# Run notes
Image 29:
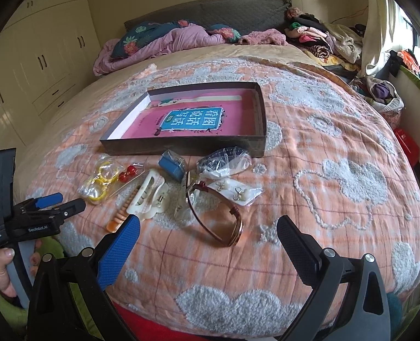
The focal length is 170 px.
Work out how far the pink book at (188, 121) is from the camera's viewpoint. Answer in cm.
32.5 centimeters
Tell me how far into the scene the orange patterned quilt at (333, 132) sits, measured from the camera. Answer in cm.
25.5 centimeters
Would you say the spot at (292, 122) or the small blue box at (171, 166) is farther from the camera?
the spot at (292, 122)
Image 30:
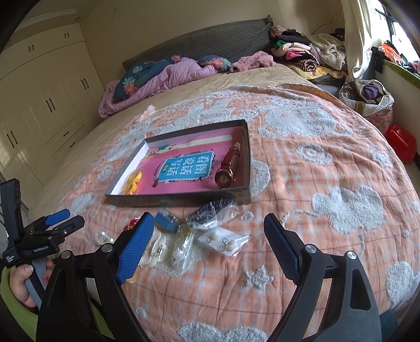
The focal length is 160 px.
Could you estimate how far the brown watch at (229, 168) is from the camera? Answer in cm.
26.4 centimeters
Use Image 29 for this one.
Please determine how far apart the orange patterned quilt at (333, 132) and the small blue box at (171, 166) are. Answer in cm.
29.9 centimeters
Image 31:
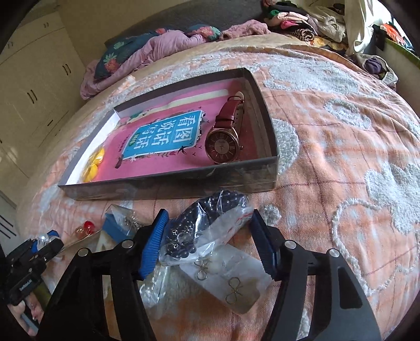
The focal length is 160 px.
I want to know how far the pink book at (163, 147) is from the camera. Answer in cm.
20.1 centimeters
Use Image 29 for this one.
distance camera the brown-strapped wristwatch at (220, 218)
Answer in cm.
19.9 centimeters
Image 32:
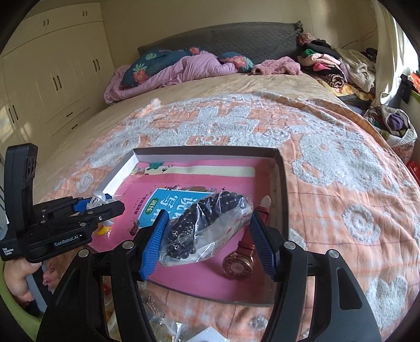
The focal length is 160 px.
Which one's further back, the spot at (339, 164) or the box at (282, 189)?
the spot at (339, 164)
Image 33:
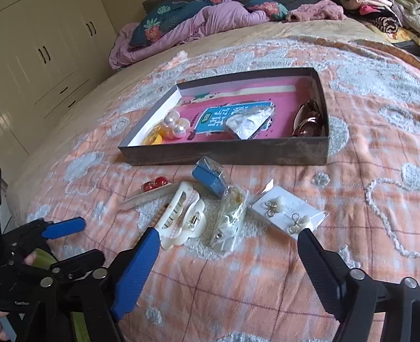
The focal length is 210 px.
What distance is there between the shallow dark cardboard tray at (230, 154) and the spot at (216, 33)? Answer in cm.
143.5 centimeters
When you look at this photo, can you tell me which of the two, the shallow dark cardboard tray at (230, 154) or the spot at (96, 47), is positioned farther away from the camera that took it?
the spot at (96, 47)
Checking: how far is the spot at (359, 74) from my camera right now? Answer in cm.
33.7 centimeters
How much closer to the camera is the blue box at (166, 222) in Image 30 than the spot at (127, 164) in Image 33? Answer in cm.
11.4 centimeters
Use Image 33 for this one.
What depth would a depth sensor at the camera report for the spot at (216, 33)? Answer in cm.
129.0 centimeters
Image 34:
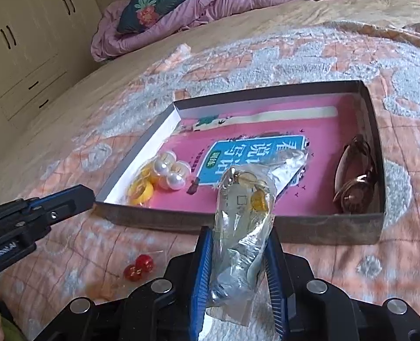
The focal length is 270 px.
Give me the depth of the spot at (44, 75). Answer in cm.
203.4 centimeters
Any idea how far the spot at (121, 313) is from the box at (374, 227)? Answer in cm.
17.7 centimeters
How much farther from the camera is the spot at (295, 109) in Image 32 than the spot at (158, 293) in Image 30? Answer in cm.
29.2 centimeters
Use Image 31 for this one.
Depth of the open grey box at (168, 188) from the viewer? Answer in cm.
13.3 centimeters
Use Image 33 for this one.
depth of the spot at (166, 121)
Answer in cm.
32.1 centimeters
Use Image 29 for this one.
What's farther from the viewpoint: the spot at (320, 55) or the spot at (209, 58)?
the spot at (320, 55)
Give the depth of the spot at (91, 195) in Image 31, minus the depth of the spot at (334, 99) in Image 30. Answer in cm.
-24.0 centimeters
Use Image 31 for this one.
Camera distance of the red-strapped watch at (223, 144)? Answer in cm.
14.3 centimeters
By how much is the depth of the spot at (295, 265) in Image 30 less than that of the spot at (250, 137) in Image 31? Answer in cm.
10.9 centimeters
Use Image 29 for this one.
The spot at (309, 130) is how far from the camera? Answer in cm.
26.5 centimeters
